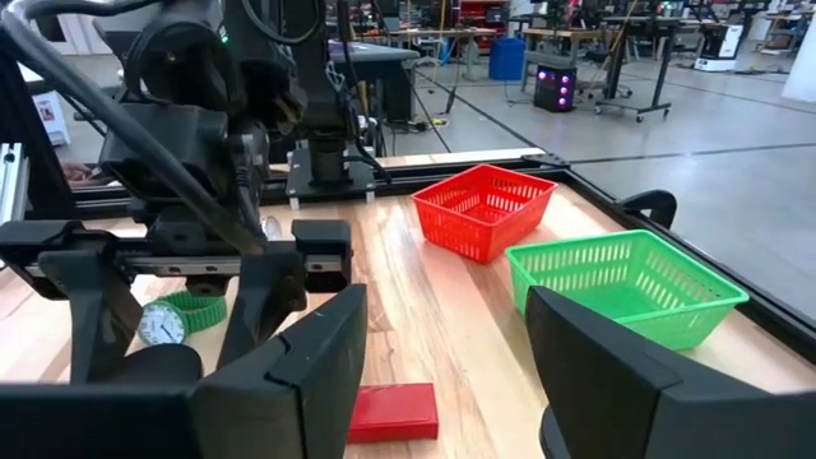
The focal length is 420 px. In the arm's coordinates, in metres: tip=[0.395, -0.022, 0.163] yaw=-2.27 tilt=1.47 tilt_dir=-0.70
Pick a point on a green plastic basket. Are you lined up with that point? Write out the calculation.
Green plastic basket: at (625, 287)
Going straight down, the gripper lands: below the picture
Error right in the picture: about 0.201 m
Error up in the picture: about 0.251 m
Picture right, in the arm's axes = (cos(yaw), sin(yaw)) = (cos(-2.27), sin(-2.27)) = (-0.644, -0.765)
Picture up, in the arm's axes = (-sin(yaw), cos(yaw)) = (0.765, -0.644)
Move = error right * picture right + error up * picture up = 0.201 * (-0.644, -0.765) + 0.251 * (0.765, -0.644) = (0.063, -0.315) m
Target = tip + move = (0.395, -0.022) + (0.063, -0.315) = (0.458, -0.337) m
Distance to move = sqrt(0.063^2 + (-0.315)^2) = 0.321 m
Lined up (within 0.02 m)? 0.321 >= 0.02, so no
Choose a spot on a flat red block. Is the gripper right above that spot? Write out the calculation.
Flat red block: at (392, 411)
Going straight down, the gripper lands: below the picture
Error right in the picture: about -0.025 m
Error up in the picture: about 0.102 m
Picture right, in the arm's axes = (cos(yaw), sin(yaw)) = (cos(-2.27), sin(-2.27)) = (-0.644, -0.765)
Picture up, in the arm's axes = (-sin(yaw), cos(yaw)) = (0.765, -0.644)
Move = error right * picture right + error up * picture up = -0.025 * (-0.644, -0.765) + 0.102 * (0.765, -0.644) = (0.094, -0.047) m
Target = tip + move = (0.395, -0.022) + (0.094, -0.047) = (0.489, -0.069) m
Distance to move = sqrt(0.094^2 + (-0.047)^2) = 0.105 m
Lined up (within 0.02 m)? 0.105 >= 0.02, so no
